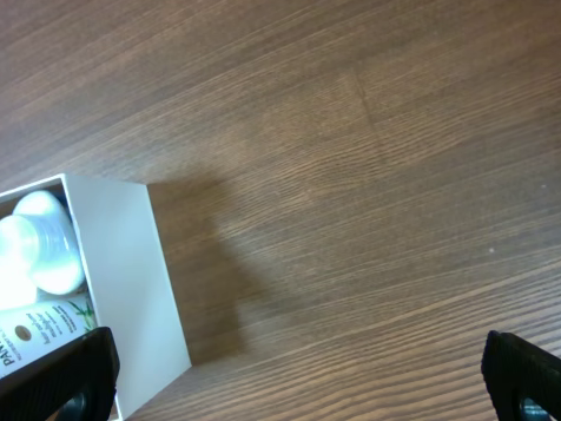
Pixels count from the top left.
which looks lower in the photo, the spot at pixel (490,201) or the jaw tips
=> The jaw tips are lower in the photo.
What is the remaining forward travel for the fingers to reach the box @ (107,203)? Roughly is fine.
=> 21 cm in the pointing direction.
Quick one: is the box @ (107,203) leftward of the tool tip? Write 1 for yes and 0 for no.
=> 1
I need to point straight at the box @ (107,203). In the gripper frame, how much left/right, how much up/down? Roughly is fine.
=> It's 17 cm left and 6 cm down.
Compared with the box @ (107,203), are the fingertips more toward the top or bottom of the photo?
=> The fingertips are closer to the bottom edge than the box @ (107,203).
